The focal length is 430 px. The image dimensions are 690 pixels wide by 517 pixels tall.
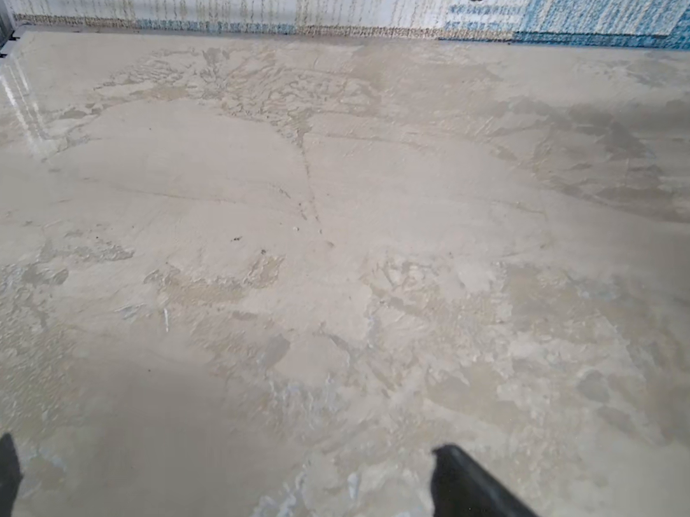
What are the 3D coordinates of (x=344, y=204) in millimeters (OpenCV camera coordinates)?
(-3, -31, 267)

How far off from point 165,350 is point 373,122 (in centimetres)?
20.9

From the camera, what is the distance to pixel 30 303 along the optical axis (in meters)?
0.187

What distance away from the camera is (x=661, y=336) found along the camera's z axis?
255 mm

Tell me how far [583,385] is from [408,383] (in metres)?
0.076

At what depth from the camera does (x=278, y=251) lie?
23.7 centimetres

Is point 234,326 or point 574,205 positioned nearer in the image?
point 234,326

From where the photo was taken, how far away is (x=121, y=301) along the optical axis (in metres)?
0.199

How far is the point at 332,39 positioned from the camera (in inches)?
14.97

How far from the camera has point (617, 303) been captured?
0.262 m

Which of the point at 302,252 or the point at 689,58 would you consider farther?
the point at 689,58

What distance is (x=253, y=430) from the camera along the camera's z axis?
18.2 centimetres

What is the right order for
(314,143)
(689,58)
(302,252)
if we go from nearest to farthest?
(302,252) → (314,143) → (689,58)

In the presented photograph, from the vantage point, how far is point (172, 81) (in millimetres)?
309

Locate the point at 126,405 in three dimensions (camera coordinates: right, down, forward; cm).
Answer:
(-9.5, 6.1, 17.4)

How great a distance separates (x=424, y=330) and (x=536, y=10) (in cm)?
34.3

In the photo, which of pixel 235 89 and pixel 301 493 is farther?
pixel 235 89

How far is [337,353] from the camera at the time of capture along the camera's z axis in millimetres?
211

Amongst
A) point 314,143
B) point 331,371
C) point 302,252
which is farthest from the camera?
point 314,143

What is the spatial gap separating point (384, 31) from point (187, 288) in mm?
313

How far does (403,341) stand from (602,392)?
0.083 meters

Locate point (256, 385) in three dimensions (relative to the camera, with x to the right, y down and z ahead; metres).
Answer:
(-0.041, 0.053, 0.194)

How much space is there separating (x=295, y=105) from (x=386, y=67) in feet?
0.302
